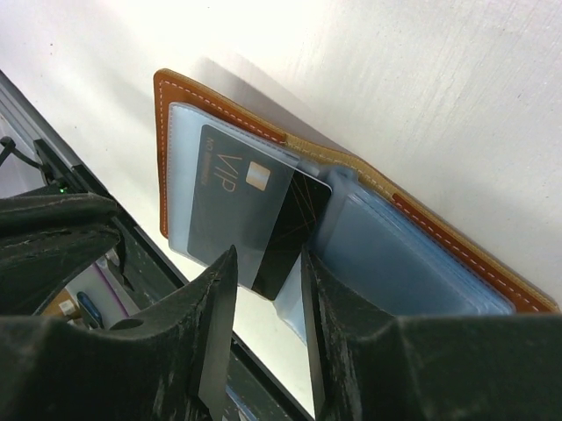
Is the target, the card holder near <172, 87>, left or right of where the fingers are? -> The card holder near <172, 87>? left.
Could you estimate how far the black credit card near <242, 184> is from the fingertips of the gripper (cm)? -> 3.4 cm from the fingertips.
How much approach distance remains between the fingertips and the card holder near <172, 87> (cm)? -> Close to 3.8 cm.
